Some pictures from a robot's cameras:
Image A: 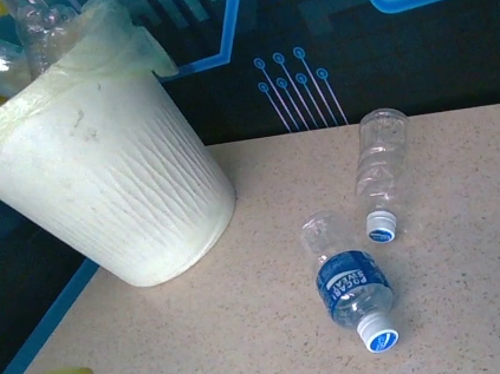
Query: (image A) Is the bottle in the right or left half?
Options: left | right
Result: right
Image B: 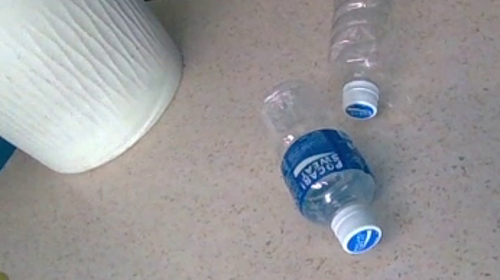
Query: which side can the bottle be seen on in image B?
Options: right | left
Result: right
